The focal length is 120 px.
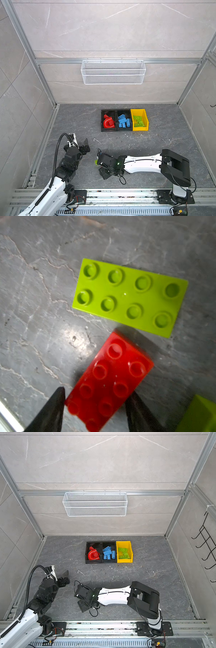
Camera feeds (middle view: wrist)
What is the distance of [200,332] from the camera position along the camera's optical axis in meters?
0.088

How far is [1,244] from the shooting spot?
10.7cm

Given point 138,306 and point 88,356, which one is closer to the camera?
point 138,306

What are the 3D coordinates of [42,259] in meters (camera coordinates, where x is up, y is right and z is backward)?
(0.054, -0.059, -0.102)

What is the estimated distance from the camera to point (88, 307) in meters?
0.079

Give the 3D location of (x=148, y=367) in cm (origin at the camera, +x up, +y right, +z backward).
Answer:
(-2.5, 2.4, -7.7)

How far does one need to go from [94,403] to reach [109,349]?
1.48 inches

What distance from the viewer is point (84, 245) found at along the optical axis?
0.096 metres

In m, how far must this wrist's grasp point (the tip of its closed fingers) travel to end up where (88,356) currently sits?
0.027

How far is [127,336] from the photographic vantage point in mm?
95

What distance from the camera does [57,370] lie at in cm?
10.7

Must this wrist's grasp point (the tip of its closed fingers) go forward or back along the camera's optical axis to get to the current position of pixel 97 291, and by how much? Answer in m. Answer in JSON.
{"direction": "back", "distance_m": 0.017}

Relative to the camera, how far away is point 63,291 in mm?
101

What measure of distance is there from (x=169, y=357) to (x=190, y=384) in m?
0.022

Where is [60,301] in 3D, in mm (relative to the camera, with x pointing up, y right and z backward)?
(19, -42, -102)

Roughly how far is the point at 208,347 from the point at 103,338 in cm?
7.2

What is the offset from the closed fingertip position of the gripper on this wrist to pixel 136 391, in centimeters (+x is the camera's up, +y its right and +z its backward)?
(0.2, 3.3, -0.3)

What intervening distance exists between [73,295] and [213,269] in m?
0.098

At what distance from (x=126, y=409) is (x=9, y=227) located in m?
0.178

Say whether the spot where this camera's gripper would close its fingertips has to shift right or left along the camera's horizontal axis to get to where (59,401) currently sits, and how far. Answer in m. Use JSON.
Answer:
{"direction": "left", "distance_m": 0.023}

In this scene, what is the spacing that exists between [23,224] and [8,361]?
4.90 inches

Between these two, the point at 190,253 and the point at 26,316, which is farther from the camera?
the point at 26,316

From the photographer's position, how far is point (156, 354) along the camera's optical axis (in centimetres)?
9.3

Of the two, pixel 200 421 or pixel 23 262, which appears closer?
pixel 200 421

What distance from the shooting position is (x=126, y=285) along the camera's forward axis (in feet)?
0.242
